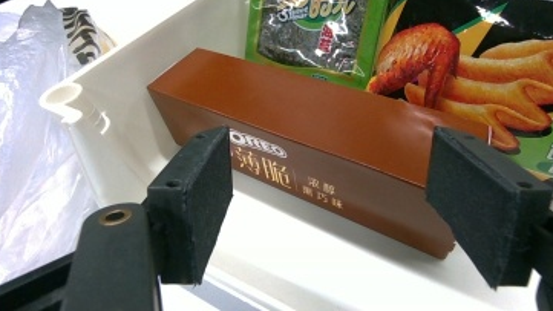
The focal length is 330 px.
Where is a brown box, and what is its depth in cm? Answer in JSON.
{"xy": [314, 150], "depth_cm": 15.6}
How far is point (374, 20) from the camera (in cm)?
21.8
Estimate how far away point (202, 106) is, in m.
0.184
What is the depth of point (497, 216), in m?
0.069
